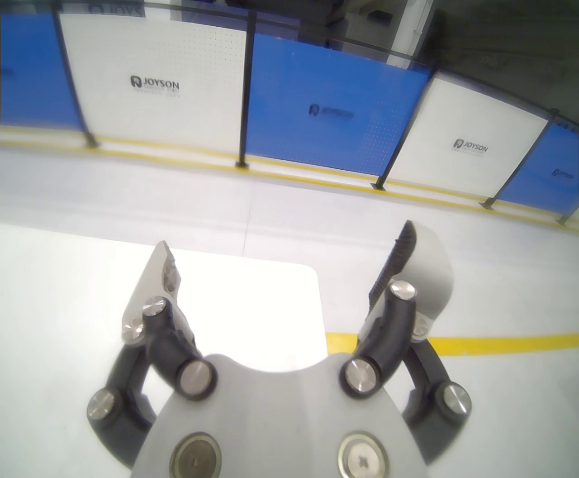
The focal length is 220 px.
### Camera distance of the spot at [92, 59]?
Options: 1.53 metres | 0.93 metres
1.53 metres

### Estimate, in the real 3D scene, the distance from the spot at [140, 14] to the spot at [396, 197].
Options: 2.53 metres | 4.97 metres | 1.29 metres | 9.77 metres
2.53 metres

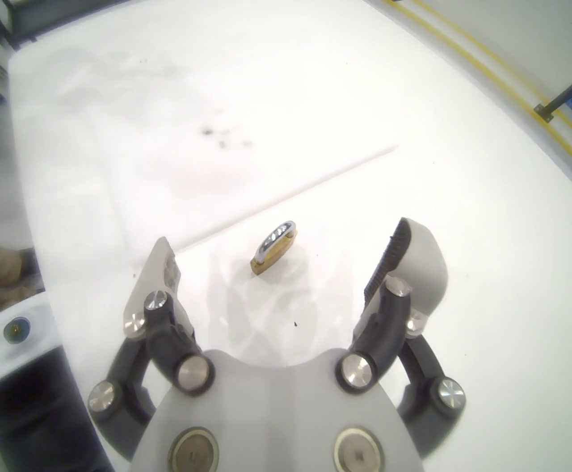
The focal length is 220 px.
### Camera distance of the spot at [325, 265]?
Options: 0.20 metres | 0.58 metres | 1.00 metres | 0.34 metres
0.20 metres

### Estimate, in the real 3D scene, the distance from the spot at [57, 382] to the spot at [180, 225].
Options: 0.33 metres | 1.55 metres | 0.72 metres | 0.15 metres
0.15 metres

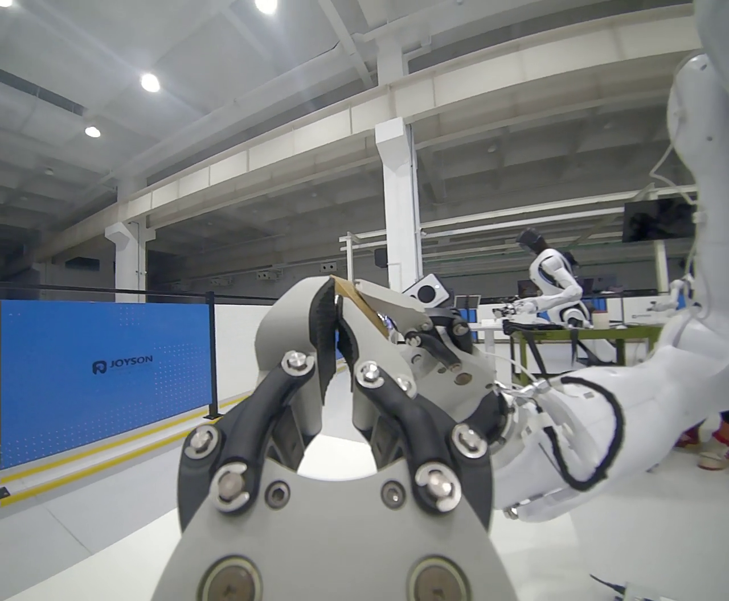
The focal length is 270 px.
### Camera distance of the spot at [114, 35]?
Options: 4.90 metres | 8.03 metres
4.90 metres

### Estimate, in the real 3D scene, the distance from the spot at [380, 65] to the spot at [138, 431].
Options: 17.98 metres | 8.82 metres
8.82 metres

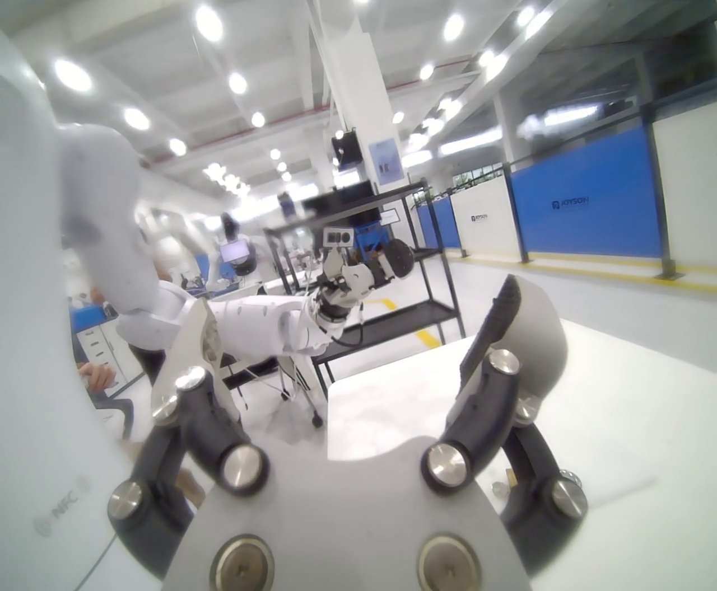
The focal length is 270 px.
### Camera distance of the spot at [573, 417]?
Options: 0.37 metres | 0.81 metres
0.37 metres

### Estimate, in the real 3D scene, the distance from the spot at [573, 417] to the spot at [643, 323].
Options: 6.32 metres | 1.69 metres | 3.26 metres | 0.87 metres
1.69 metres

